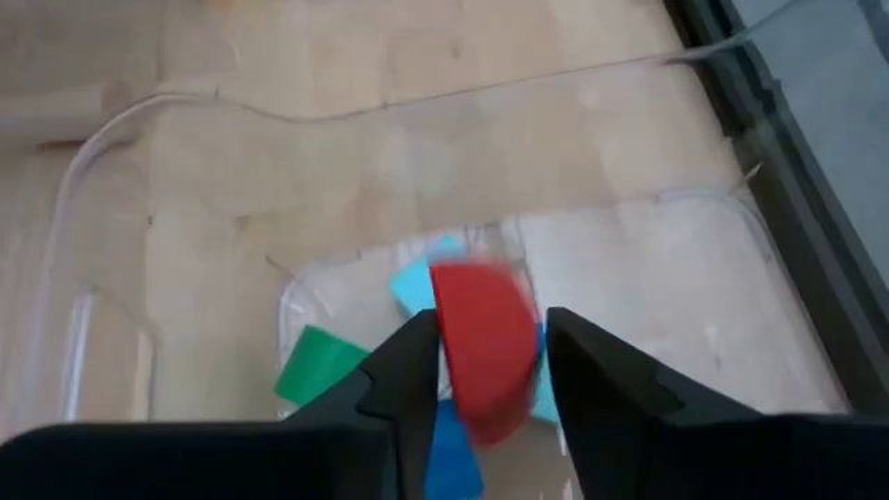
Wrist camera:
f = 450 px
the red block size along longest axis ... 1.6 inches.
